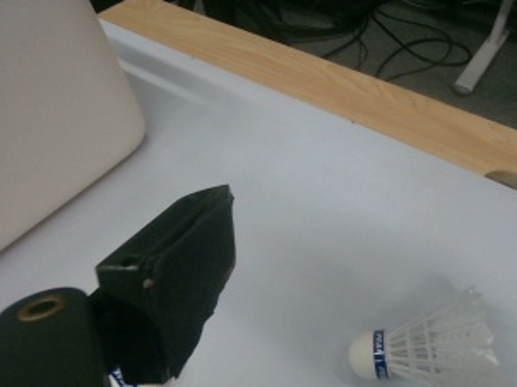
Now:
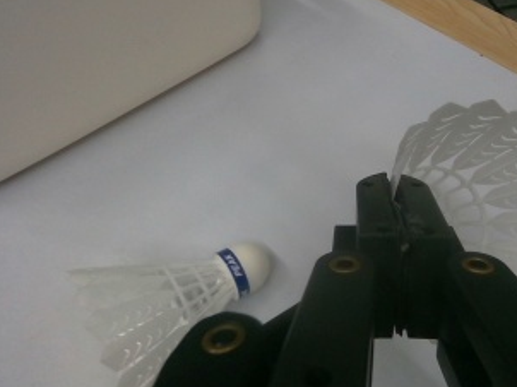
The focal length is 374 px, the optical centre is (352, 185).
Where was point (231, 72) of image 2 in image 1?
[122, 179]
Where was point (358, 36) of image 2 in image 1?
[241, 123]
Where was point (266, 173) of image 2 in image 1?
hidden
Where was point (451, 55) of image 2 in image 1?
[326, 127]
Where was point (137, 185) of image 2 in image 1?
hidden
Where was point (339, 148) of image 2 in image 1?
hidden
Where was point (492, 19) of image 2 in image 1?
[365, 83]
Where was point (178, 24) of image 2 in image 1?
[55, 153]
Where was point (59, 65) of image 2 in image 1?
out of view
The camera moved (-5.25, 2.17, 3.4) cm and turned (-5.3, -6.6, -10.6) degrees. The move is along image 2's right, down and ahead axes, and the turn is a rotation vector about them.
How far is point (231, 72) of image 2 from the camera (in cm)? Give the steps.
In image 1: (122, 179)
Lens distortion: small
Corrected for the turn = (122, 179) rotated by (5.3, 6.6, 10.6) degrees = (183, 109)
Shift in x = 183 - 231 = -48 px
Pixels from centre = 183 - 352 = -169 px
Depth = (focal length × move right - pixels from centre × move ahead) / shift = (374 × (-5.25) - (-169) × 3.4) / (-48) = (-1963.5 - (-574.6)) / (-48) = -1388.9 / (-48) = 28.9 cm
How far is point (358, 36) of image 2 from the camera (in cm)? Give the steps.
In image 1: (241, 123)
Lens distortion: small
Corrected for the turn = (241, 123) rotated by (5.3, 6.6, 10.6) degrees = (301, 73)
Shift in x = 301 - 358 = -57 px
Pixels from centre = 301 - 352 = -51 px
Depth = (focal length × move right - pixels from centre × move ahead) / shift = (374 × (-5.25) - (-51) × 3.4) / (-57) = (-1963.5 - (-173.4)) / (-57) = -1790.1 / (-57) = 31.4 cm
